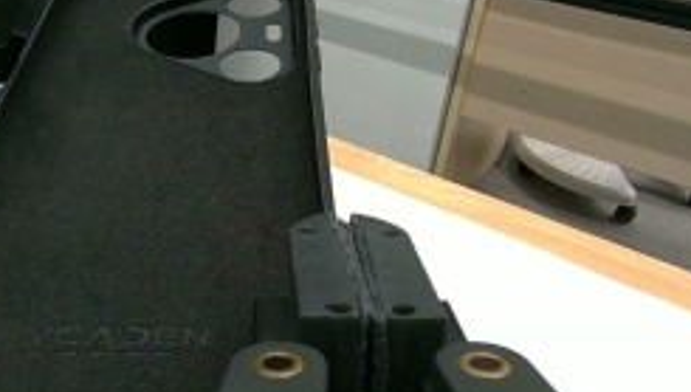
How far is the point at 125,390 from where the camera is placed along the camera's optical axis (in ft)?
0.292

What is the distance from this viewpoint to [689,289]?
0.477 m

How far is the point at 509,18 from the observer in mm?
1453

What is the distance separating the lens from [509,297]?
39.6 cm

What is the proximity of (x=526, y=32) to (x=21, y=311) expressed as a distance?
1.476m

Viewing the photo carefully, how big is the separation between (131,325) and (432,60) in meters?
1.504

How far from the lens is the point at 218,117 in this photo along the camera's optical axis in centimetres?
15.7

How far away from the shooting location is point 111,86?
0.163 meters

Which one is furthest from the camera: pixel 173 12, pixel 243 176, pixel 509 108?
pixel 509 108

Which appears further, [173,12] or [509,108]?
[509,108]

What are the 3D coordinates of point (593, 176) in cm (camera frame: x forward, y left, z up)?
(190.6, -73.3, 5.5)

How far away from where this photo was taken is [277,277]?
0.108m

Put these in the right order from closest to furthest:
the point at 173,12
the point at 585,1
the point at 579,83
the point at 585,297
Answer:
the point at 173,12
the point at 585,297
the point at 585,1
the point at 579,83

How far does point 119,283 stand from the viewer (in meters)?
0.105

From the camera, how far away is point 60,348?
0.303 ft

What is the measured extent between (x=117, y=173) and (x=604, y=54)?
1.414 metres

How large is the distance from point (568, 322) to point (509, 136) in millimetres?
1858

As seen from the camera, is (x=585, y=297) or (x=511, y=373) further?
(x=585, y=297)

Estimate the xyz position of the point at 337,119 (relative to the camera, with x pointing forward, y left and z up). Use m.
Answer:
(1.749, 0.029, 0.212)

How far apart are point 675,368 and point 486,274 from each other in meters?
0.118

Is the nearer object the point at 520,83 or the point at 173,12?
the point at 173,12

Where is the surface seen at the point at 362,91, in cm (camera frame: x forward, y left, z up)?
(167.2, -4.0, 27.7)

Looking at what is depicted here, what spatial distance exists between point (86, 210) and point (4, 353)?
38 millimetres
